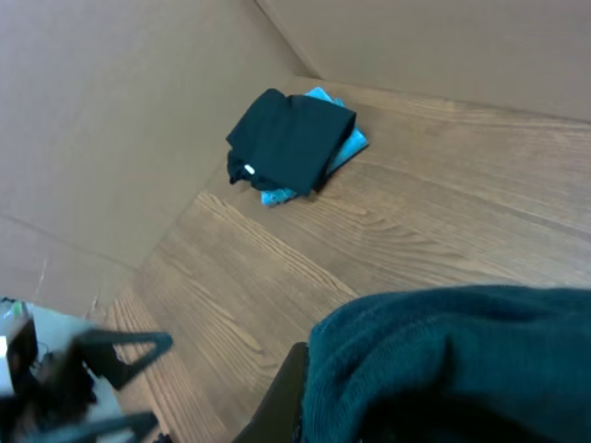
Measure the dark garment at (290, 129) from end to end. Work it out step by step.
Actual size ≈ 19.9 cm
Opposite edges: (276, 189), (299, 95)
Size in pixels = √((299 − 276)² + (189 − 95)²) = 97 px
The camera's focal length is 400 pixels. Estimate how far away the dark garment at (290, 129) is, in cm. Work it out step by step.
Depth = focal length × actual size / size in pixels = 400 × 19.9 / 97 = 82.1 cm
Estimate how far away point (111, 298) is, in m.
0.938
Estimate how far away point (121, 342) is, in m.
0.358
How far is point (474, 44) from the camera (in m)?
0.568
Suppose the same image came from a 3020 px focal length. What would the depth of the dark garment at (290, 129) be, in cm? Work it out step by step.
Depth = focal length × actual size / size in pixels = 3020 × 19.9 / 97 = 619.6 cm
